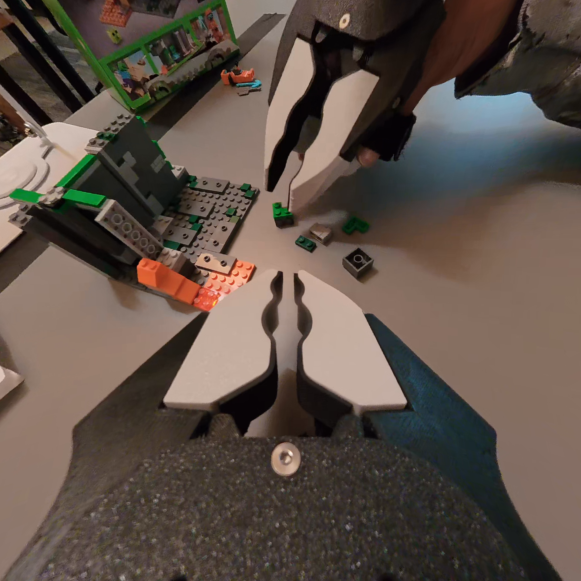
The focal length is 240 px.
Which has more distance from the camera: the green set box @ (150, 53) or the lego build @ (131, 220)?

the green set box

Let me know the depth of the surface at (172, 241). No need to be exact.

about 9 inches

Let me know whether the surface at (526, 481) is farther from the camera than 11 inches. Return a boolean.

false

camera to the surface at (314, 380) distance pls
No need to be exact.

about 3 inches

For my depth test, please say which of the surface at (88, 377) and the surface at (556, 509) is the farther object.

the surface at (88, 377)

Let me know the depth of the surface at (505, 240). No need to be exact.

about 7 inches

